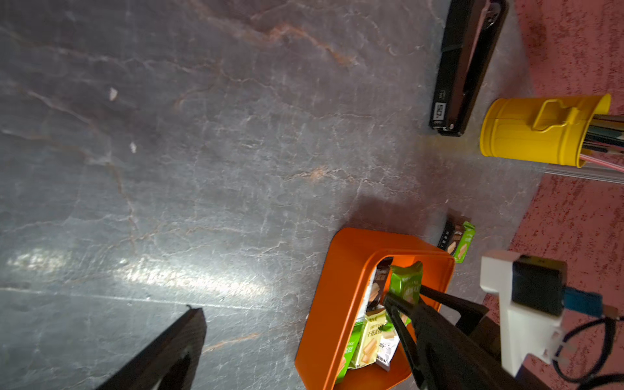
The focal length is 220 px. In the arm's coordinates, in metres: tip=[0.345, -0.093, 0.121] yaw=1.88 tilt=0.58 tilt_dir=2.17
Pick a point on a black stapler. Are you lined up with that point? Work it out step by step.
Black stapler: pixel (475, 18)
Where the gripper would land: (239, 221)
Offset right in the image ≈ 0.270 m
Offset up in the image ≈ 0.175 m
Image right, in the arm's axes = (cos(yaw), sin(yaw)) = (cos(1.88), sin(1.88)) = (-0.304, 0.953)
Image up, in the arm's axes = (-sin(yaw), cos(yaw)) = (-0.953, -0.304)
Move = offset right × image right + offset up × image up = 0.270 × (-0.304, 0.953) + 0.175 × (-0.953, -0.304) = (-0.249, 0.204) m
New position = tip + move = (0.345, -0.093) + (-0.249, 0.204) = (0.096, 0.111) m
Distance to move = √((-0.249)² + 0.204²) = 0.322 m
Lined up (within 0.02 m)? 0.322 ≥ 0.02, so no
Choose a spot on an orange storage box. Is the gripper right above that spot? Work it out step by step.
Orange storage box: pixel (358, 248)
Where the gripper would land: (239, 221)
Offset right in the image ≈ 0.106 m
Offset up in the image ≈ -0.041 m
Image right, in the arm's axes = (cos(yaw), sin(yaw)) = (cos(1.88), sin(1.88)) = (-0.304, 0.953)
Image up, in the arm's axes = (-sin(yaw), cos(yaw)) = (-0.953, -0.304)
Move = offset right × image right + offset up × image up = 0.106 × (-0.304, 0.953) + (-0.041) × (-0.953, -0.304) = (0.007, 0.113) m
New position = tip + move = (0.345, -0.093) + (0.007, 0.113) = (0.352, 0.020) m
Distance to move = √(0.007² + 0.113²) = 0.113 m
Lined up (within 0.02 m)? 0.113 ≥ 0.02, so no
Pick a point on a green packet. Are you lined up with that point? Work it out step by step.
Green packet: pixel (406, 278)
Where the gripper would land: (239, 221)
Offset right in the image ≈ 0.168 m
Offset up in the image ≈ -0.089 m
Image right, in the arm's axes = (cos(yaw), sin(yaw)) = (cos(1.88), sin(1.88)) = (-0.304, 0.953)
Image up, in the arm's axes = (-sin(yaw), cos(yaw)) = (-0.953, -0.304)
Move = offset right × image right + offset up × image up = 0.168 × (-0.304, 0.953) + (-0.089) × (-0.953, -0.304) = (0.034, 0.187) m
New position = tip + move = (0.345, -0.093) + (0.034, 0.187) = (0.379, 0.094) m
Distance to move = √(0.034² + 0.187²) = 0.190 m
Lined up (within 0.02 m)? 0.190 ≥ 0.02, so no
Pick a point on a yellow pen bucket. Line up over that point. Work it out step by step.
Yellow pen bucket: pixel (536, 130)
Where the gripper would land: (239, 221)
Offset right in the image ≈ 0.393 m
Offset up in the image ≈ 0.060 m
Image right, in the arm's axes = (cos(yaw), sin(yaw)) = (cos(1.88), sin(1.88)) = (-0.304, 0.953)
Image up, in the arm's axes = (-sin(yaw), cos(yaw)) = (-0.953, -0.304)
Move = offset right × image right + offset up × image up = 0.393 × (-0.304, 0.953) + 0.060 × (-0.953, -0.304) = (-0.177, 0.356) m
New position = tip + move = (0.345, -0.093) + (-0.177, 0.356) = (0.168, 0.263) m
Distance to move = √((-0.177)² + 0.356²) = 0.398 m
Lined up already (within 0.02 m)? 0.398 ≥ 0.02, so no
